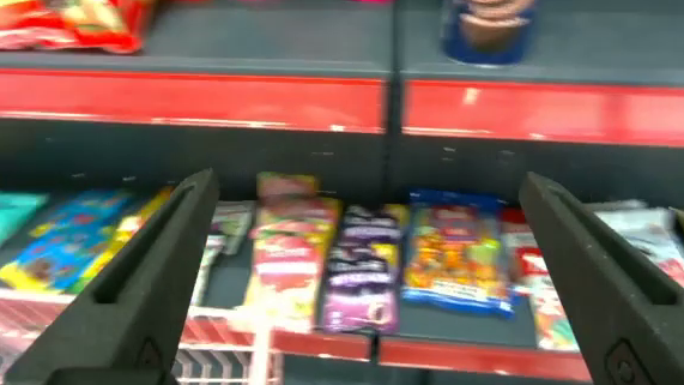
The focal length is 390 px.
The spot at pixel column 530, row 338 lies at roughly 556 millimetres from the camera.
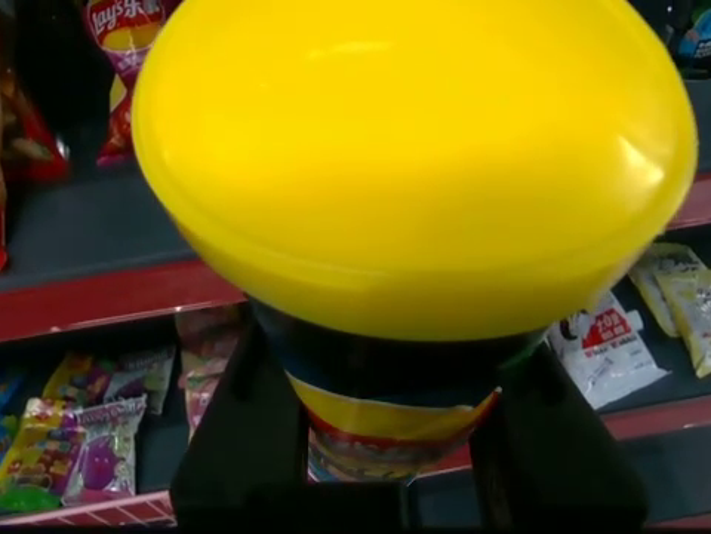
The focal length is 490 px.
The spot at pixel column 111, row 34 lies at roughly 439 millimetres from the camera.
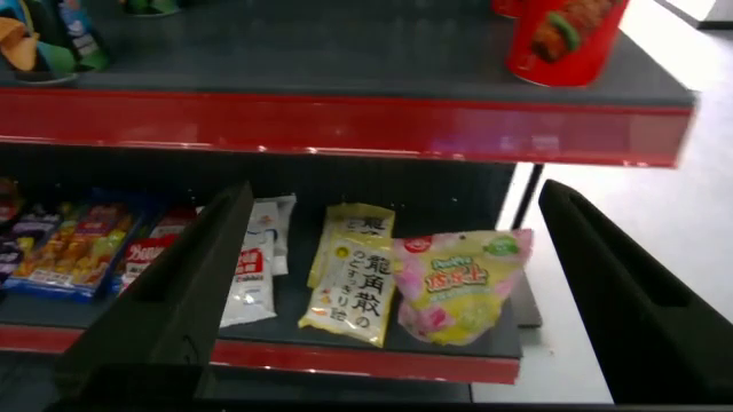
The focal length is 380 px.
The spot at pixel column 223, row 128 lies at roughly 264 millimetres from the camera.
